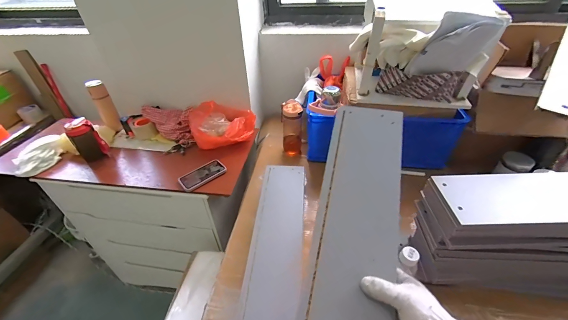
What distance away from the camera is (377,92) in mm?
905

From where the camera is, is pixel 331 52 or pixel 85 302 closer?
pixel 331 52

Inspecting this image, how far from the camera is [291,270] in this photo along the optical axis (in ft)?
1.93

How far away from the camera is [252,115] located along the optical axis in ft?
3.48

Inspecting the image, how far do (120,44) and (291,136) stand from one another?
76.2 cm

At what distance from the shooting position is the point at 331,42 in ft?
3.60

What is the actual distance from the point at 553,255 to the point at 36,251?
230.2 centimetres

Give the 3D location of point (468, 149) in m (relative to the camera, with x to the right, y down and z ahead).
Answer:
(0.658, -0.037, 0.930)

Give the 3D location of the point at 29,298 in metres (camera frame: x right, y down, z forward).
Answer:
(-1.357, 0.735, 1.391)

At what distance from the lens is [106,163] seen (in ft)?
3.48

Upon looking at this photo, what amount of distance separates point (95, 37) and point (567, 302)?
1.66m

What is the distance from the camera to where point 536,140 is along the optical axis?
0.88 meters

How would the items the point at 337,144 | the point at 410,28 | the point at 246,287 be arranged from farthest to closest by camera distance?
the point at 410,28
the point at 246,287
the point at 337,144

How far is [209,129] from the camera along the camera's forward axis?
1040 millimetres

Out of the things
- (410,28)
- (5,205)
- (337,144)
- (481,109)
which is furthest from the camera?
(5,205)

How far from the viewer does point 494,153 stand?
35.16 inches

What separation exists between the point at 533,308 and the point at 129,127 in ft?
4.76

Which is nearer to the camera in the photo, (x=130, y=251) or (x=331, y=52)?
(x=331, y=52)

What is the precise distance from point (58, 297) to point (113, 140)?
103.2 cm

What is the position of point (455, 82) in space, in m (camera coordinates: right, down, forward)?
(0.533, -0.240, 0.812)

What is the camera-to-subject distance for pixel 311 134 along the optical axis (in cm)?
96.3

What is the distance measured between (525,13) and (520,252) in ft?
3.99
